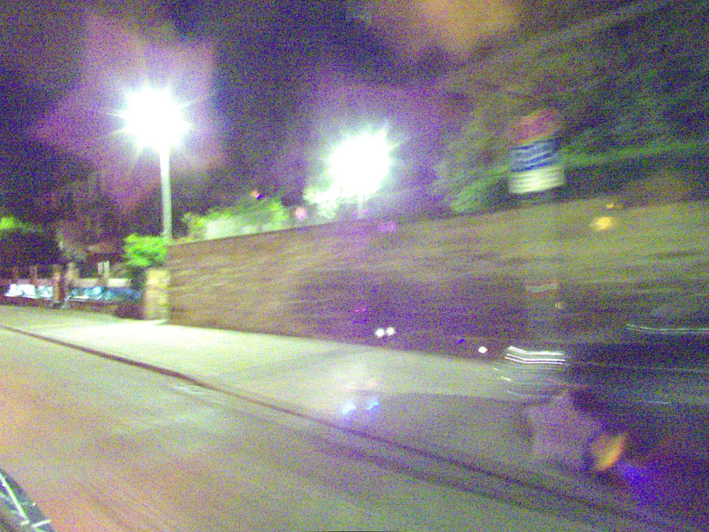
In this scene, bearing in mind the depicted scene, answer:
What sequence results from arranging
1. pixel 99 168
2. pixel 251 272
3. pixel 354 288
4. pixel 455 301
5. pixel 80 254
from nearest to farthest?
pixel 455 301
pixel 354 288
pixel 251 272
pixel 99 168
pixel 80 254

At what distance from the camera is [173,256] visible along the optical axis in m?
12.8

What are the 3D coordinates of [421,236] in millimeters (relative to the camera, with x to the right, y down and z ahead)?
(1271, -535, 8389)

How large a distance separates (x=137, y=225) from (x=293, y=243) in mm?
19968

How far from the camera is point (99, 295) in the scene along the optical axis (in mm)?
17380

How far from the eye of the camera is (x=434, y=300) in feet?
26.5

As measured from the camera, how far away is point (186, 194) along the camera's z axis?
2635cm

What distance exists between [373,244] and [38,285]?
2094 cm

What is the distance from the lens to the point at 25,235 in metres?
27.7

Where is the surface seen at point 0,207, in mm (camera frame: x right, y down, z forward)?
(-25045, -4003, 31384)

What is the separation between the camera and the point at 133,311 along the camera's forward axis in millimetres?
15763

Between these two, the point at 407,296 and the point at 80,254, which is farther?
the point at 80,254

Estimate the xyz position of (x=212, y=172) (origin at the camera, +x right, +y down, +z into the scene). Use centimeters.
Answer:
(-887, -570, 2778)

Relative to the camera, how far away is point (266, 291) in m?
10.7

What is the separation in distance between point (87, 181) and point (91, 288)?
2206 cm

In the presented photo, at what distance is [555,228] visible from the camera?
6.91 meters

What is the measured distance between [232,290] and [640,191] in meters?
9.05

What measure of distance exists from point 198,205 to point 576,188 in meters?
23.4

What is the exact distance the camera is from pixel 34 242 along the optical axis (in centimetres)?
2851

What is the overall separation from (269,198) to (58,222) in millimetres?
25864

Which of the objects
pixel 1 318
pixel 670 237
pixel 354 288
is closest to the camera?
pixel 670 237

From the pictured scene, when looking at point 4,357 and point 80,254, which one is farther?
point 80,254

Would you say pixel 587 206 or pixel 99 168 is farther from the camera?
pixel 99 168
